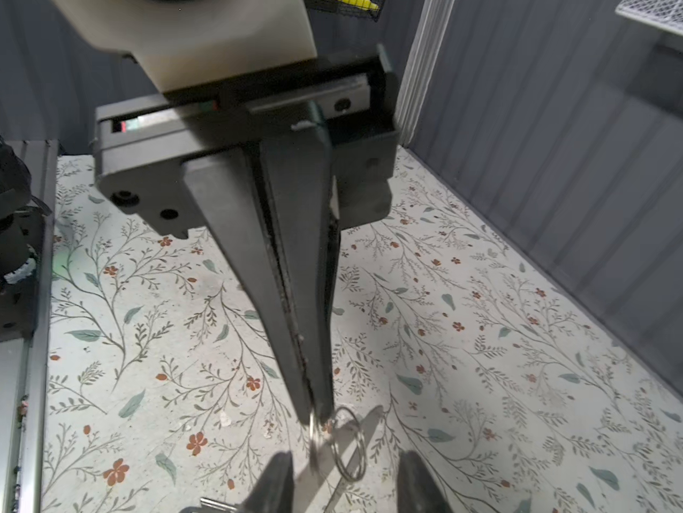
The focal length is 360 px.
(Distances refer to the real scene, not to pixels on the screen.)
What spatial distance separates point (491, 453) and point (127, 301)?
440mm

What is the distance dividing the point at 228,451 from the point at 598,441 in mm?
416

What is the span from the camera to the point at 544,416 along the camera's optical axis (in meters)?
0.42

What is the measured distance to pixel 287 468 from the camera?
84 millimetres

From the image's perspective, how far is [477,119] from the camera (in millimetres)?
764

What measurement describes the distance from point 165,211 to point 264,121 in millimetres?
60

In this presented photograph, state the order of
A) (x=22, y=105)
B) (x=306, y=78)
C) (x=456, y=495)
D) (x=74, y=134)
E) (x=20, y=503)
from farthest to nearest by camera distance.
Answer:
1. (x=74, y=134)
2. (x=22, y=105)
3. (x=456, y=495)
4. (x=20, y=503)
5. (x=306, y=78)

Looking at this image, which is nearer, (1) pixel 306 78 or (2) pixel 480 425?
(1) pixel 306 78

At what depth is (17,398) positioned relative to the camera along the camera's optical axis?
13.15 inches

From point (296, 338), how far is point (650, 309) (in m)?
0.65

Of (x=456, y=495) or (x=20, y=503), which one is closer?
(x=20, y=503)

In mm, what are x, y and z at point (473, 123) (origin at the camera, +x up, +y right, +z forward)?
(268, 285, 776)

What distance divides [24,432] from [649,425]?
68.0 cm

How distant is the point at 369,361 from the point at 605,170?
474mm

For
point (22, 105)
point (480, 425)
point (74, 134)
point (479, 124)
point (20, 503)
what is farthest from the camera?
point (479, 124)

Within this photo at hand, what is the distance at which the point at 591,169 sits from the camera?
1.910 feet

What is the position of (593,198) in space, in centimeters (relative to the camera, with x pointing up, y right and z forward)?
(8.8, 41.4, 58.6)

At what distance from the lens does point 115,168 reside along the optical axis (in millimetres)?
110

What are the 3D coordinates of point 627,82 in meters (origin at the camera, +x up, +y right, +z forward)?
(0.237, 0.417, 0.524)

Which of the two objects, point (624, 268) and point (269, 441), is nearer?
point (269, 441)

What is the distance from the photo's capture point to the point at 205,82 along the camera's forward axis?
12.2 centimetres

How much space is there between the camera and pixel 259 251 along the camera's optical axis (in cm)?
10.7

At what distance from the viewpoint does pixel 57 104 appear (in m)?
0.61
